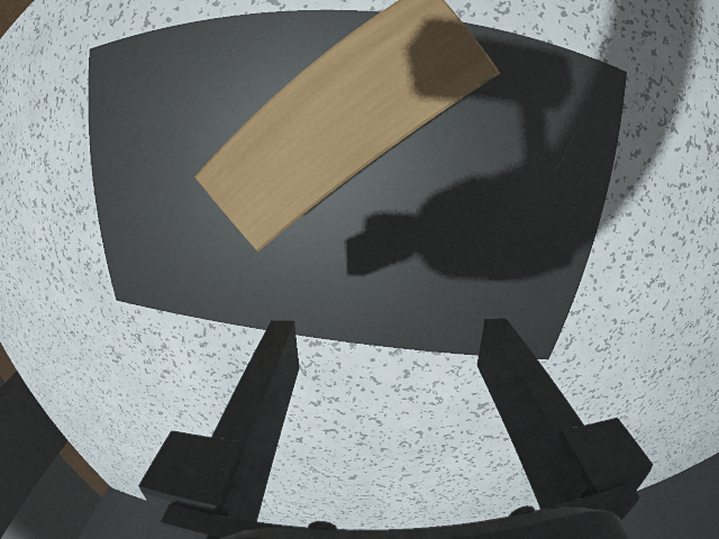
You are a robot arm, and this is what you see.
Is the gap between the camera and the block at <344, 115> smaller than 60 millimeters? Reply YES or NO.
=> NO
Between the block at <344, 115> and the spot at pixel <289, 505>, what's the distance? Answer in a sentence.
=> My estimate is 453 millimeters.
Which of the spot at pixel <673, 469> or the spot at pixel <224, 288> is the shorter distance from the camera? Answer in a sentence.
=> The spot at pixel <224, 288> is the nearer one.
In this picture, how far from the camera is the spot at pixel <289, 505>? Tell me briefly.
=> Maybe 370 millimeters.
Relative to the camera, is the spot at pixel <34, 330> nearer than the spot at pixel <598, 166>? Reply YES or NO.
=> NO
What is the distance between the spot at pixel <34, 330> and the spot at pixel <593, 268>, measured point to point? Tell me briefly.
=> Roughly 595 millimeters.
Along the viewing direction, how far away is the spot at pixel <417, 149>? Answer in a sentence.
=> The camera is 178 millimeters from the spot at pixel <417, 149>.
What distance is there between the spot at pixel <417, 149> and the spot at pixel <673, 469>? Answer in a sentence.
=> It comes to 611 millimeters.
